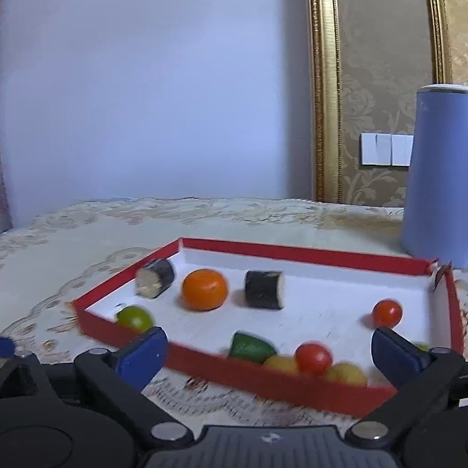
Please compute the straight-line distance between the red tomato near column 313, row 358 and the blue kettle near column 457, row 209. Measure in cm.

about 28.1 cm

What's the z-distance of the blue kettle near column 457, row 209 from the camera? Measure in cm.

about 37.3 cm

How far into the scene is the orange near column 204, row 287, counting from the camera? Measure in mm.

about 315 mm

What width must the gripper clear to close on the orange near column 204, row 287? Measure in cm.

about 4.4 cm

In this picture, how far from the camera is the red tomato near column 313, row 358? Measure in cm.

about 21.9 cm

